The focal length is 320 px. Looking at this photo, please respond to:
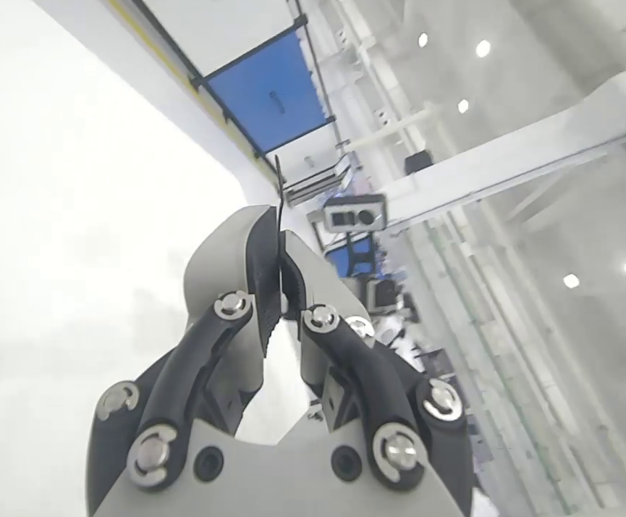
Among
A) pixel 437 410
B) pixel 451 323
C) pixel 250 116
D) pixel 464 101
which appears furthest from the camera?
pixel 451 323

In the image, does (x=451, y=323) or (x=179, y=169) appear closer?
(x=179, y=169)

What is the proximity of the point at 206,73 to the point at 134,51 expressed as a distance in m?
0.568

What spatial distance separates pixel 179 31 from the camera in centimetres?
165.4

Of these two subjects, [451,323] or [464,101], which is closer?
[464,101]

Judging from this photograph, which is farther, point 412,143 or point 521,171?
point 412,143

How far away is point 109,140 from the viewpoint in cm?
35.4

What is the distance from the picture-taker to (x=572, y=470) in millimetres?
4370

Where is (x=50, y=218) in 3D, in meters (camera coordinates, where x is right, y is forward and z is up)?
(-0.235, 0.255, 0.036)

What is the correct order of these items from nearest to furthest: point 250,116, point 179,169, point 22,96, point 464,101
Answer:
point 22,96, point 179,169, point 250,116, point 464,101

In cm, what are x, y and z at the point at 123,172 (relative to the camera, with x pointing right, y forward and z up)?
(-24.1, 36.7, 10.9)

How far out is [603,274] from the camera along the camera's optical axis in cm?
354.2

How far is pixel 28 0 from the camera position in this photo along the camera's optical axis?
0.272 meters

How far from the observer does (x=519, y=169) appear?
2662mm

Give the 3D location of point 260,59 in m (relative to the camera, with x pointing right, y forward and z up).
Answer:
(-0.363, 1.988, 1.358)

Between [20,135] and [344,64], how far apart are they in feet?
15.571

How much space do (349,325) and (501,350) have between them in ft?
17.231

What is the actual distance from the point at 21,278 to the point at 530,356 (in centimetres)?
518.0

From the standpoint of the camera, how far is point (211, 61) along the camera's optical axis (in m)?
1.887

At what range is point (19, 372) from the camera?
0.208 metres

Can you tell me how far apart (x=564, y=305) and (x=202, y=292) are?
16.247 feet

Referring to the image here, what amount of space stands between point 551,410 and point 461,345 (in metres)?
1.087

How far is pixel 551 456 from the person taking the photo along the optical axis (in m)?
4.523
